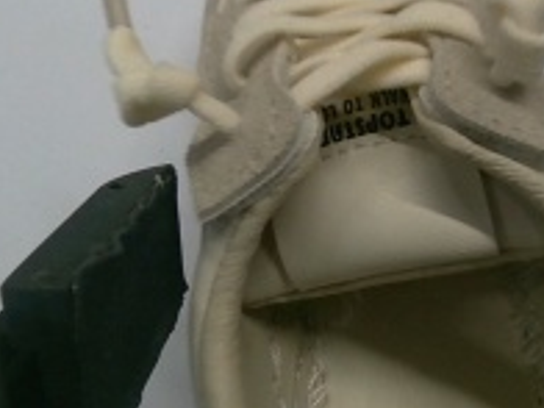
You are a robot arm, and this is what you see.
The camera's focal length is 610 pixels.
1. The spot at (251,228) — depth? Report lengths in millimeters.
I'd say 73 millimetres.
2. How far is the spot at (26,184) to the spot at (251,228)? Report lengths in millimeters.
It comes to 112 millimetres.
3. If I'm looking through this camera, how far away is the spot at (37,40)? Report lengths in millimeters.
About 189 millimetres.
4. Please tell me the depth of the spot at (73,167) as seen from the camera. Report lengths in millimeters.
Approximately 166 millimetres.
